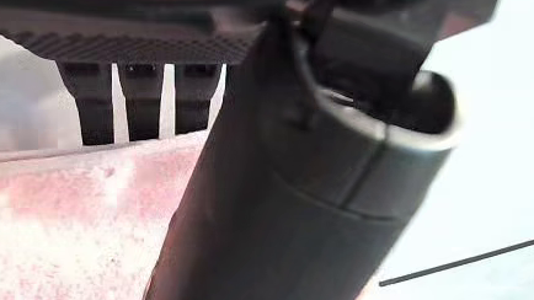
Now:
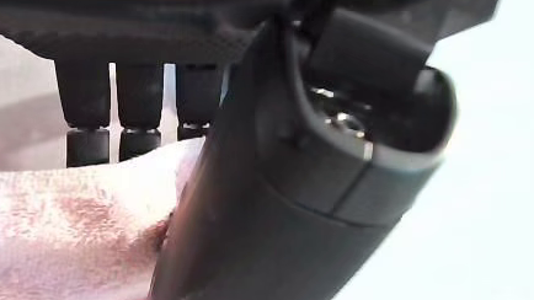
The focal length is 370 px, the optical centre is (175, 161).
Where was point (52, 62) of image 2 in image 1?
on the gripper
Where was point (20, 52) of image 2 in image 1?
on the gripper
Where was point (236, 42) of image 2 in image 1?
on the gripper
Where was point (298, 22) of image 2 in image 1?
on the gripper
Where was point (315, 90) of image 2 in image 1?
hidden
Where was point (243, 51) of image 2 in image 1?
on the gripper
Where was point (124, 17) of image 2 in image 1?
on the gripper
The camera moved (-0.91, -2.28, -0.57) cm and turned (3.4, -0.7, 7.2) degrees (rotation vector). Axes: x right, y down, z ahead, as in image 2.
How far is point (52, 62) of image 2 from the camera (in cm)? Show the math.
Same point in image 1: it moves with the camera, so can't triangulate
Depth by eye ≈ 5.0 cm
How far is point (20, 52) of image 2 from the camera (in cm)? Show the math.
Same point in image 1: it moves with the camera, so can't triangulate
Depth by eye ≈ 4.9 cm
